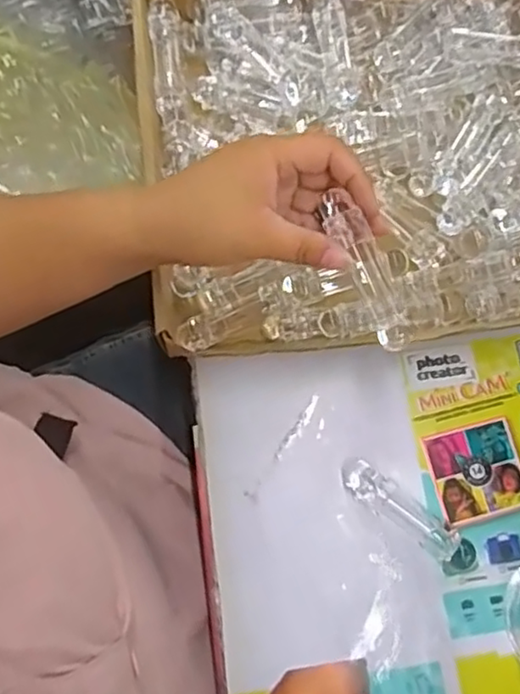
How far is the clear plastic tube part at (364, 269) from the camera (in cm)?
36.8
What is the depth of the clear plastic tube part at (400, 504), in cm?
42.2
